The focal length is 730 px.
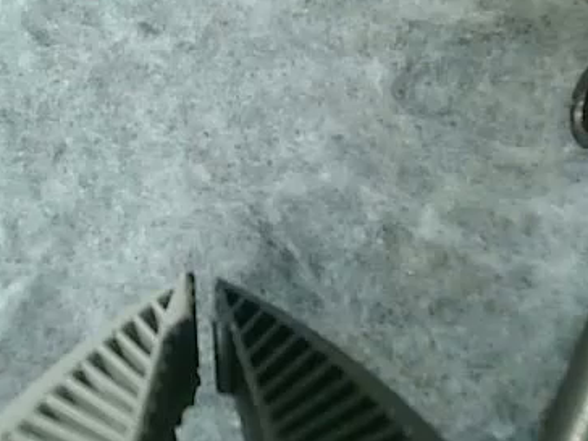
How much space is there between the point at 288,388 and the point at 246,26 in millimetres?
85

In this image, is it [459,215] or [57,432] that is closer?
[57,432]

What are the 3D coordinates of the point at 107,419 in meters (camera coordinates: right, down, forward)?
(-0.025, 0.026, 0.096)

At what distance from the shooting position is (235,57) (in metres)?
0.157

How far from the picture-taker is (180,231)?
15.4 centimetres

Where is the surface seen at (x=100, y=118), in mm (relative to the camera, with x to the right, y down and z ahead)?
(-42, -22, 156)

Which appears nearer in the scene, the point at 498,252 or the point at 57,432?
the point at 57,432

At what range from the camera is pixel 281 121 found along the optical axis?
0.155 meters

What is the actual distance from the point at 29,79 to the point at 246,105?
0.156 ft

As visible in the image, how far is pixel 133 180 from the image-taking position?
0.154 m

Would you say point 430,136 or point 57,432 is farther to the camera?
point 430,136

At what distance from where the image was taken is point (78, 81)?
0.157 metres

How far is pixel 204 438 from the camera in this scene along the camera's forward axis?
0.147 m

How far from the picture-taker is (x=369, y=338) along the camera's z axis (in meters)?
0.150

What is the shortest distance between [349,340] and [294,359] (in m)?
0.039

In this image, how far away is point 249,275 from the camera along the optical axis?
15.3 cm

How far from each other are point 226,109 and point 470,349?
7.1 centimetres

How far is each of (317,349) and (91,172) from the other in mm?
71

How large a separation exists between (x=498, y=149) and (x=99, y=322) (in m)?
0.091

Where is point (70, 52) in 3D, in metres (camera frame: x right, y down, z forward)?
(-0.049, -0.037, 0.158)

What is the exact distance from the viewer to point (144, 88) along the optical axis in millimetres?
157
